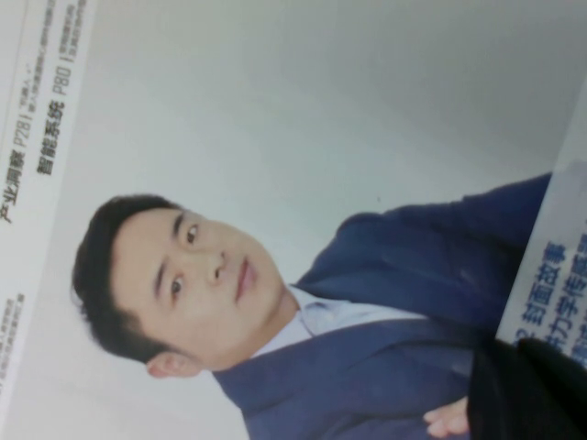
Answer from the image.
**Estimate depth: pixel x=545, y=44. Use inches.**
approximately 4.9 in

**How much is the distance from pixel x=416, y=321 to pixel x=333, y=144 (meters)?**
approximately 0.049 m

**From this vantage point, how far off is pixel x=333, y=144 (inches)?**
approximately 5.6 in

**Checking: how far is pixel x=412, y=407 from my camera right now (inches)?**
approximately 5.5 in

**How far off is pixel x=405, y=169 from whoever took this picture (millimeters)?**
approximately 136 mm

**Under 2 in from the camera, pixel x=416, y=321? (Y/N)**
N

